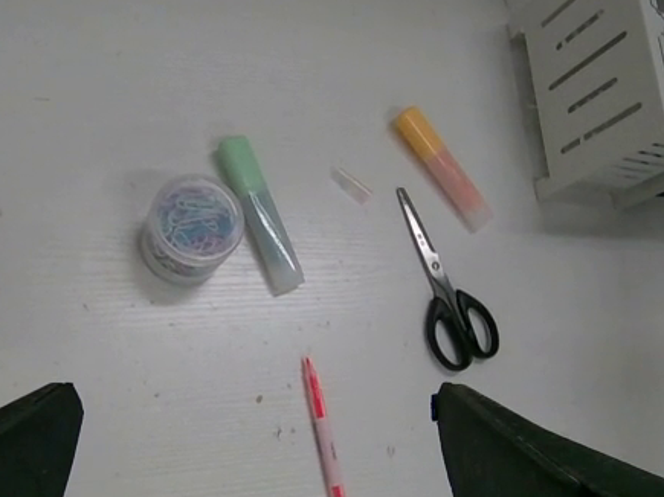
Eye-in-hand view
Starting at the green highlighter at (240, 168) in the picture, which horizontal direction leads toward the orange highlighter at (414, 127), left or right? right
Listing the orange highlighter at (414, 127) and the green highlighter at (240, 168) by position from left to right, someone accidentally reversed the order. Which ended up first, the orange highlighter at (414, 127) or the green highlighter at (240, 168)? the orange highlighter
